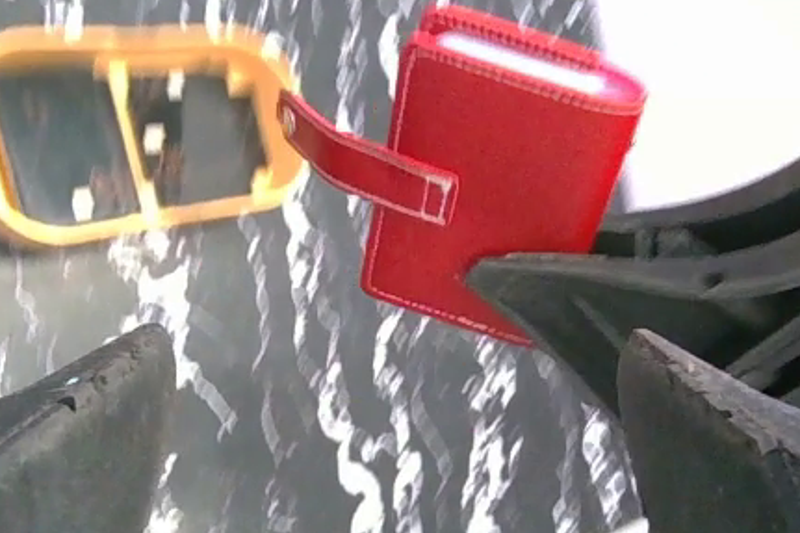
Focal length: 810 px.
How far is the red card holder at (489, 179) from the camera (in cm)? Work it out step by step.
Real size ≈ 10.3 cm
Edge pixels: (393, 302), (491, 15)
Size in the image = √((491 - 393)² + (302 - 15)²) = 303 px
Depth = focal length × real size / size in the image = 810 × 10.3 / 303 = 27.5 cm
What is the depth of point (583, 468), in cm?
68.3
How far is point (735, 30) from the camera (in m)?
0.75
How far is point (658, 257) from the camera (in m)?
0.28
